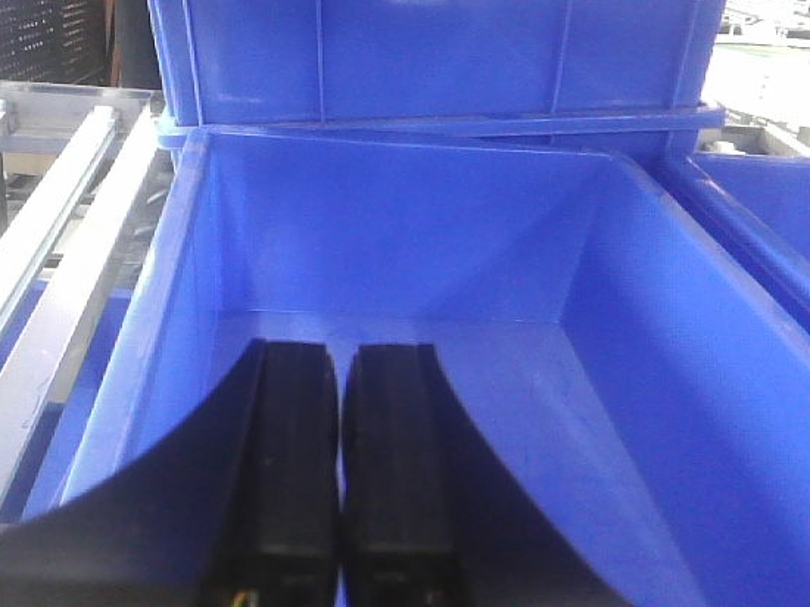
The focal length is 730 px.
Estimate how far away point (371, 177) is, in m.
0.553
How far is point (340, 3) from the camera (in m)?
0.524
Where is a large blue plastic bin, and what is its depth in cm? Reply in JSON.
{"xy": [301, 9], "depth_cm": 52.5}
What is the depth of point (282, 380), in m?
0.103
